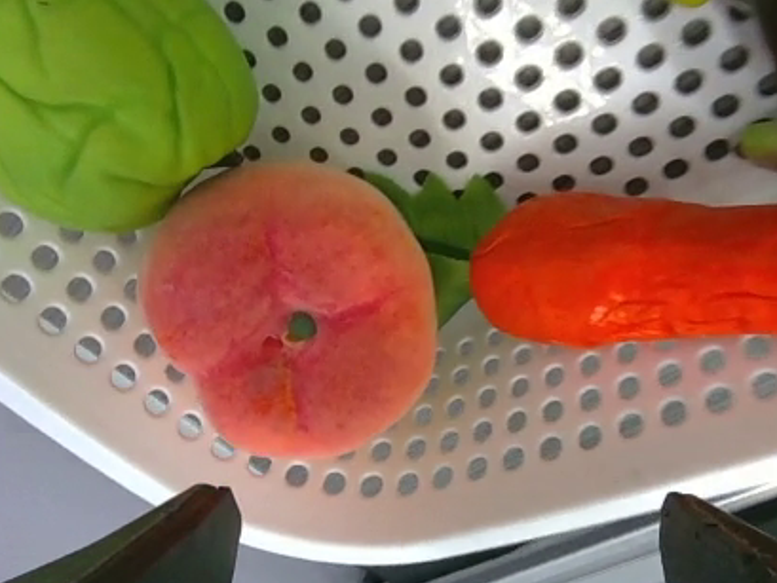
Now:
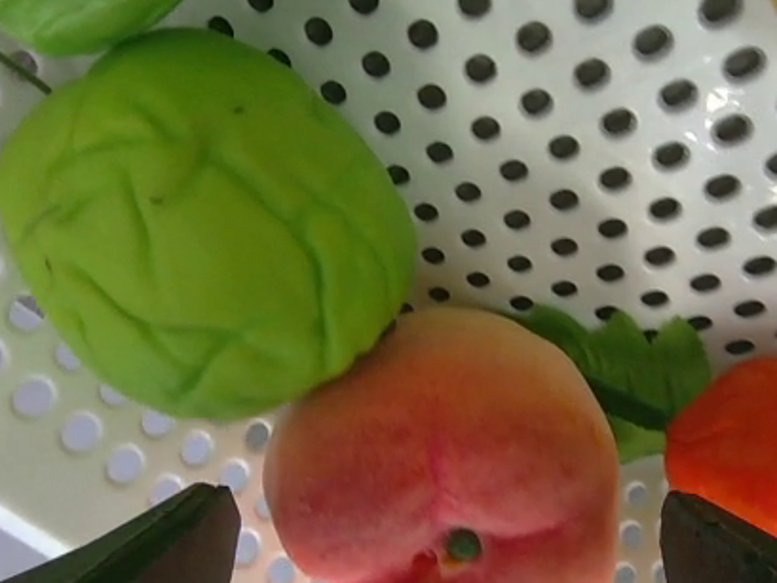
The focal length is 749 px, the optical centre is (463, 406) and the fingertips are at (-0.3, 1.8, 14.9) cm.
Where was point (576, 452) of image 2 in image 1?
[385, 240]
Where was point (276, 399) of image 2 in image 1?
[141, 189]
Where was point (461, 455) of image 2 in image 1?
[292, 233]
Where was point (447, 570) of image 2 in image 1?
[290, 349]
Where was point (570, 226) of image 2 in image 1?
[384, 97]
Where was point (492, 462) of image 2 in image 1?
[317, 239]
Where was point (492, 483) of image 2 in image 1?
[319, 258]
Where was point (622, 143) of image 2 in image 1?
[411, 18]
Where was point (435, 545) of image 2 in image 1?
[279, 328]
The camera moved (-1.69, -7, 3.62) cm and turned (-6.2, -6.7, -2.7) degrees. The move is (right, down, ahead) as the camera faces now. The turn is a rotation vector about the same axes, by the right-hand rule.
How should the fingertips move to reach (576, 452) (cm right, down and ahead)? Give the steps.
In image 1: (385, 240)
Lens distortion: small
Corrected for the turn = (385, 240) rotated by (6.2, 6.7, 2.7) degrees = (482, 152)
Disparity in y = 152 - 452 = -300 px
Pixels from centre = 152 - 406 = -254 px
Depth = (focal length * move down - pixels from centre * move ahead) / disparity = (749 * (-7) - (-254) * 3.62) / (-300) = (-5243 - (-919.48)) / (-300) = -4323.52 / (-300) = 14.4 cm
Right of the camera = (x - centre x) * depth / focal length = (576 - 463) * 14.4 / 749 = 2.2 cm
Down from the camera = (y - centre y) * depth / focal length = (452 - 406) * 14.4 / 749 = 0.9 cm
Offset = (right, down, depth) - fingertips = (2.2, 0.9, 14.4) - (-0.3, 1.8, 14.9) = (2.5, -0.9, -0.5) cm
Would closing now pinch that exact spot? maybe
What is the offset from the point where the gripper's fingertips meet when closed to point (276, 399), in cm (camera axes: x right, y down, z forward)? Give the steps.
In image 1: (141, 189)
Lens distortion: small
Corrected for the turn = (141, 189) rotated by (6.2, 6.7, 2.7) degrees = (242, 96)
Disparity in y = 96 - 399 = -303 px
Pixels from centre = 96 - 406 = -310 px
Depth = (focal length * move down - pixels from centre * move ahead) / disparity = (749 * (-7) - (-310) * 3.62) / (-303) = (-5243 - (-1122.2)) / (-303) = -4120.8 / (-303) = 13.6 cm
Right of the camera = (x - centre x) * depth / focal length = (276 - 463) * 13.6 / 749 = -3.4 cm
Down from the camera = (y - centre y) * depth / focal length = (399 - 406) * 13.6 / 749 = -0.1 cm
Offset = (right, down, depth) - fingertips = (-3.4, -0.1, 13.6) - (-0.3, 1.8, 14.9) = (-3.1, -1.9, -1.3) cm
Would closing now pinch that exact spot? no
